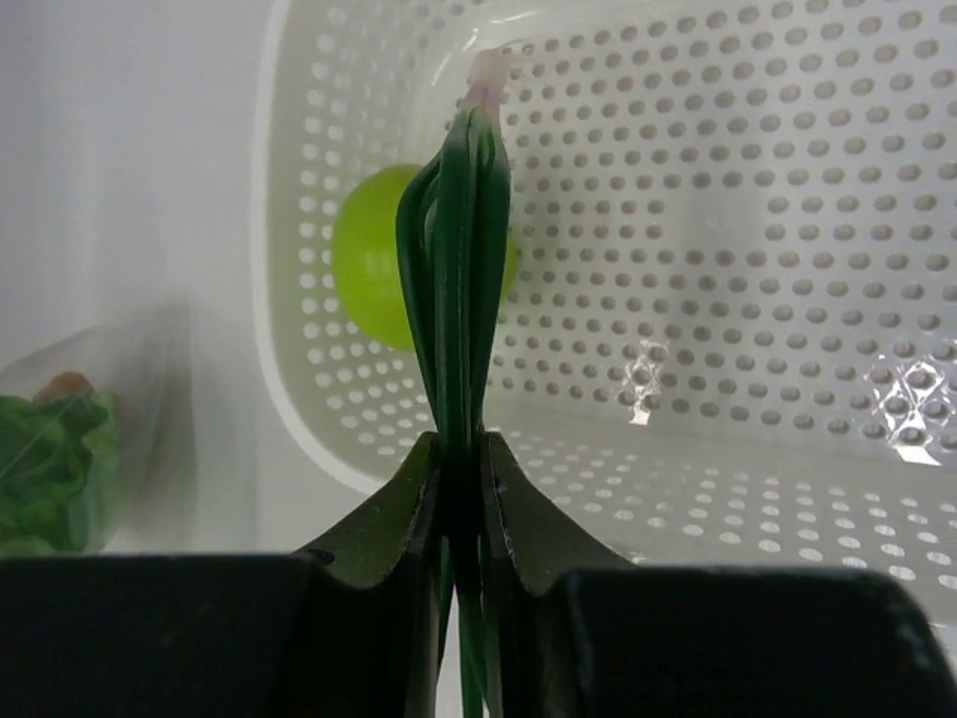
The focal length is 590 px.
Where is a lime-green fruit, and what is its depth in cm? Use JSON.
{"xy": [364, 238], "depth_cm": 23.7}
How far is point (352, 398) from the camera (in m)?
0.273
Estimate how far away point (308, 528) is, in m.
0.369
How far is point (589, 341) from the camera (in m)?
0.270
